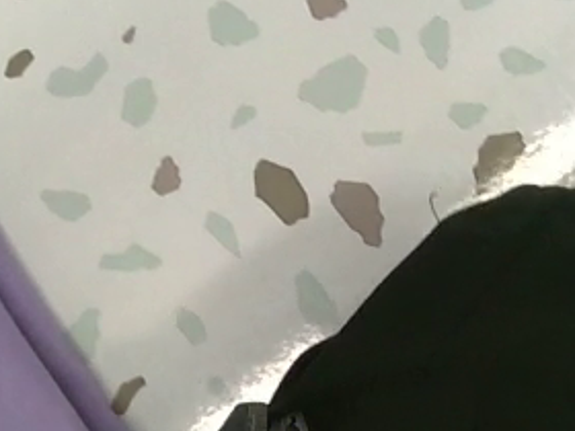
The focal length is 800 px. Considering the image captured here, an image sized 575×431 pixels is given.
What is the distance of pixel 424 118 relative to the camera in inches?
8.85

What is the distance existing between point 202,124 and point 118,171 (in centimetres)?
2.9

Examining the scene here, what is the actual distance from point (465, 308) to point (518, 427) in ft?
0.123

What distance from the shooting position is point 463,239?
0.724ft

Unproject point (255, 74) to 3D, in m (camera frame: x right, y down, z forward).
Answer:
(-0.009, -0.040, 0.234)

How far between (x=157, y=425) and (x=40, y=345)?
0.042 meters

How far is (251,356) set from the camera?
0.228m

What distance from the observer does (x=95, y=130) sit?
0.241 meters

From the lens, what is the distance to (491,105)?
22.2 cm

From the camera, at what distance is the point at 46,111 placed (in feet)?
0.802

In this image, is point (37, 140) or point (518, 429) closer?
point (518, 429)

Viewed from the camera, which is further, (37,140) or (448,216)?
(37,140)

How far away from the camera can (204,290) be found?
0.232 metres

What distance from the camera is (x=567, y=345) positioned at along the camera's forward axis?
0.712 ft

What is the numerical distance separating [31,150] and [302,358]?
10.2 cm

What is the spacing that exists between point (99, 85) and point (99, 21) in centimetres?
1.9

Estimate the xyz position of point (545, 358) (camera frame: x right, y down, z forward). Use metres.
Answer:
(0.072, 0.040, 0.218)

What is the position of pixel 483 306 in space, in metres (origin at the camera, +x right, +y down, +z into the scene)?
(0.055, 0.026, 0.222)

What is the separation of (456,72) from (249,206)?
6.9 cm

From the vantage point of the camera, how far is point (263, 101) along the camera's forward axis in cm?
23.3
